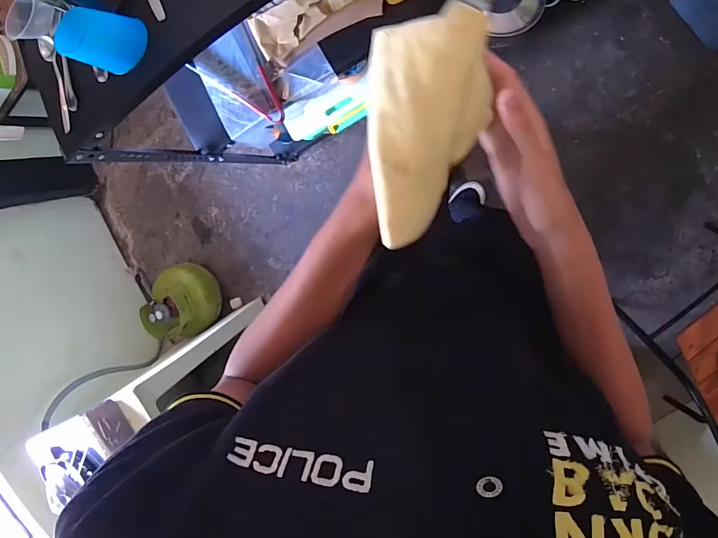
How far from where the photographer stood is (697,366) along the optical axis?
101.4cm

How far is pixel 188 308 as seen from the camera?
1.455 meters

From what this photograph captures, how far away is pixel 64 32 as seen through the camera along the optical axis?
1.252ft

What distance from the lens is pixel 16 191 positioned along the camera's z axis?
4.430 feet

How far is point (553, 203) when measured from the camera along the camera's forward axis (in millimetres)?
319

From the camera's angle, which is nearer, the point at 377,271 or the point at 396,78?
the point at 396,78

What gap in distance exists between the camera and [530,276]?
442 mm

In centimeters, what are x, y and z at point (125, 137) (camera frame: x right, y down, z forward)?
(-93.1, -50.9, 158.2)

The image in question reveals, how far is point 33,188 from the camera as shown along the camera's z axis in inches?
54.86

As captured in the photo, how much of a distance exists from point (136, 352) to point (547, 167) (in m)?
1.410

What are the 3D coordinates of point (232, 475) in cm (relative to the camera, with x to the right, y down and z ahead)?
(-6.8, 10.7, 21.5)

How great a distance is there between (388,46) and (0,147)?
1585 mm

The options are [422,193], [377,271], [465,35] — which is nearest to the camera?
[465,35]

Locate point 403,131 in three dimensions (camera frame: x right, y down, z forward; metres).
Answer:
(0.029, -0.092, 0.294)

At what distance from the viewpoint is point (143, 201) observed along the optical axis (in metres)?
1.703

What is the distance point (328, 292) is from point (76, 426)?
2.820 feet

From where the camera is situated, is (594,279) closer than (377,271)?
Yes

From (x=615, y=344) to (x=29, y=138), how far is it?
1.655 meters

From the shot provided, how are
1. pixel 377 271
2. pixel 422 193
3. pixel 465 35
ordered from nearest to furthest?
pixel 465 35 → pixel 422 193 → pixel 377 271

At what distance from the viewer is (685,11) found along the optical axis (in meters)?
1.171

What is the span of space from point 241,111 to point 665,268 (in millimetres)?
1450

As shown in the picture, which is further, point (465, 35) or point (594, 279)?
point (594, 279)

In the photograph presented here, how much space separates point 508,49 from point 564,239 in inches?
48.19
